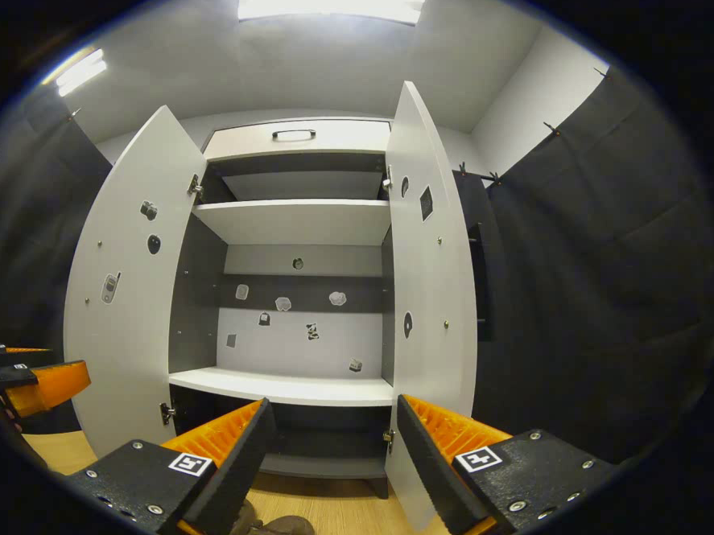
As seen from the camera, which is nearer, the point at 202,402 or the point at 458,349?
the point at 458,349

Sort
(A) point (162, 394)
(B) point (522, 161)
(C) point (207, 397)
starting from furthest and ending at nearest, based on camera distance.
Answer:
1. (B) point (522, 161)
2. (C) point (207, 397)
3. (A) point (162, 394)

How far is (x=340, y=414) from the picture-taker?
0.631m

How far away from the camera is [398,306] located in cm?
45.7

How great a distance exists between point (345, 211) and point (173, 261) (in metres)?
0.423

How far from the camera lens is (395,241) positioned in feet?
1.645

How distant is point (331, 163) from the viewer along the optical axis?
2.092 ft

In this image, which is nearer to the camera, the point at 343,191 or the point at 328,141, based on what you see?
the point at 328,141

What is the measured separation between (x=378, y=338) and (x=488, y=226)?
798 millimetres

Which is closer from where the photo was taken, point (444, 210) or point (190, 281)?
point (444, 210)

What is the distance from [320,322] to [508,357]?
2.568 ft

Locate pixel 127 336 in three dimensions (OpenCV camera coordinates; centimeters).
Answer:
(-39.1, 13.2, 29.1)

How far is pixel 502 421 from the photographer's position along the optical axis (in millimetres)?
746

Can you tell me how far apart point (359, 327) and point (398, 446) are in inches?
17.73

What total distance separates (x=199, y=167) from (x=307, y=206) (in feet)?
1.035

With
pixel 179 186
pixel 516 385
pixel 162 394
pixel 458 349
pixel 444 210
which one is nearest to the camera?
pixel 458 349

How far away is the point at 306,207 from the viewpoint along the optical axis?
57.8cm

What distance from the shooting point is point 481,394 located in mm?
807

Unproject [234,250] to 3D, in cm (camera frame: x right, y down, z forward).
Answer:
(-40.2, -6.7, 77.9)

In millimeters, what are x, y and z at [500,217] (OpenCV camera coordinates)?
(713, -283, 1105)

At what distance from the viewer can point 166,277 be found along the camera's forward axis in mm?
429

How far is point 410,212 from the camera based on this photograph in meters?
0.405

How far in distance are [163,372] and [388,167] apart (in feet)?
2.362
